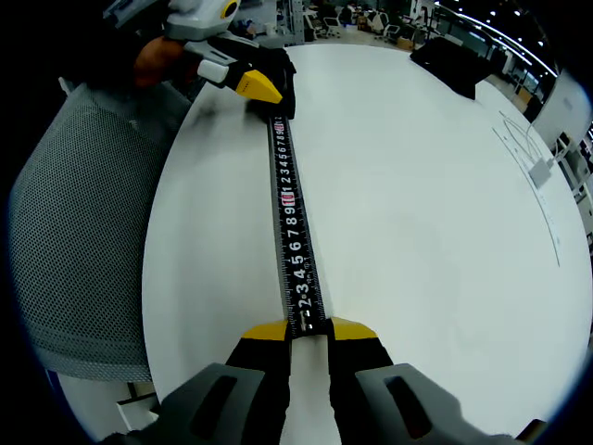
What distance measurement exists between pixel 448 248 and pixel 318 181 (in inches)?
5.25

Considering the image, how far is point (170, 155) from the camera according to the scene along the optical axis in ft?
0.692

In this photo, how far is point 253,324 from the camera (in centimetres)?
12.6

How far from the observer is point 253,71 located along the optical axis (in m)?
0.150

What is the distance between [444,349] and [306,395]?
0.369ft

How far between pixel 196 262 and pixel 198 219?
4.2 centimetres

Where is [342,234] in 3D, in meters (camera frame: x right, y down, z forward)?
(0.029, 0.005, 0.150)

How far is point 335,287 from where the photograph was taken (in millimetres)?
134

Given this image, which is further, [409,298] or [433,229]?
[433,229]

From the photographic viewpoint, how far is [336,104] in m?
0.225

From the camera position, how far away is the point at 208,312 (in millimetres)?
130

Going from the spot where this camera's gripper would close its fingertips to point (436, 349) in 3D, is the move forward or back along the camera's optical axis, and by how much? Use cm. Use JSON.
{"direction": "back", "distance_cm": 1.9}

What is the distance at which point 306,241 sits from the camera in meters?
0.138

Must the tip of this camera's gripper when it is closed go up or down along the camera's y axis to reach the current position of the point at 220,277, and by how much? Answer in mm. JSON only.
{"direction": "up", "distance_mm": 23}

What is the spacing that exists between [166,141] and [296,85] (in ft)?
0.740

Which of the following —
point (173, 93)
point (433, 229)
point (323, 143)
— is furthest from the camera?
point (173, 93)

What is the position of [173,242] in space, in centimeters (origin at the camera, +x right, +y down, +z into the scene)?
(-12.4, 1.3, 15.7)

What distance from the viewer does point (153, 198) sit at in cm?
20.0

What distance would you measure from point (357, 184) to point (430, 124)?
0.564 feet

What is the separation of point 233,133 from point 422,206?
0.741 ft

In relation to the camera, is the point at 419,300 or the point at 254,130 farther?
the point at 254,130

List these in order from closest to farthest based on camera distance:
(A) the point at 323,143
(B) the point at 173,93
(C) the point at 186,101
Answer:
(A) the point at 323,143 < (B) the point at 173,93 < (C) the point at 186,101

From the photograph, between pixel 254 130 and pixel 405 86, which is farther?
pixel 405 86

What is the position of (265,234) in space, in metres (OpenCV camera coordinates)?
(-0.031, 0.005, 0.154)

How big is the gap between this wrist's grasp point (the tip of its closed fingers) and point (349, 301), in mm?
30

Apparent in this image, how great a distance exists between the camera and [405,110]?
0.718 feet

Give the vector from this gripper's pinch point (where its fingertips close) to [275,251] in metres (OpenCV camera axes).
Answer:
(-0.026, -0.044, 0.022)
